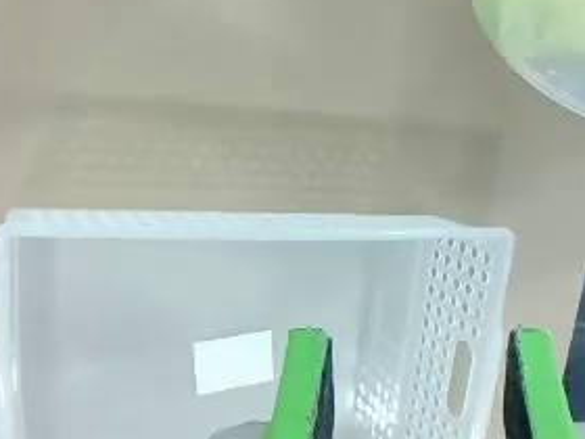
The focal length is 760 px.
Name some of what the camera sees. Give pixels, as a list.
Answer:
- solution (569, 15)

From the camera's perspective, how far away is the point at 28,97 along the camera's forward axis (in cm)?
37.9

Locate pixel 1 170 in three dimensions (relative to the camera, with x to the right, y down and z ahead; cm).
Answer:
(-15.5, -2.5, 38.3)

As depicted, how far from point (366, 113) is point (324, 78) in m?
0.036

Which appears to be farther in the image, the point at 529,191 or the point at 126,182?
the point at 529,191

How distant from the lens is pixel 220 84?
0.419 meters

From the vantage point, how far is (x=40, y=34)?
0.374 m

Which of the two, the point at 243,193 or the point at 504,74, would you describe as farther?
the point at 504,74

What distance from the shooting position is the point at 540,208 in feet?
1.757

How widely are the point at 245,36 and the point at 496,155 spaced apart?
198mm

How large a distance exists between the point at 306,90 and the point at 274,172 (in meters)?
0.051

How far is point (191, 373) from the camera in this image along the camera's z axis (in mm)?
455

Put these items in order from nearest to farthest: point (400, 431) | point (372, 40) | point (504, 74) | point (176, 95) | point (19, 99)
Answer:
point (19, 99) → point (176, 95) → point (372, 40) → point (504, 74) → point (400, 431)

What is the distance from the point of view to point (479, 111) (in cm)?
49.2

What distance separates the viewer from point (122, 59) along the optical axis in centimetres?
39.4

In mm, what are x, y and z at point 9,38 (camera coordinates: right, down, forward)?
(-148, -91, 368)

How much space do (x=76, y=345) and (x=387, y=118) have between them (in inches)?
9.14

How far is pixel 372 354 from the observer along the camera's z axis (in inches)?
19.91
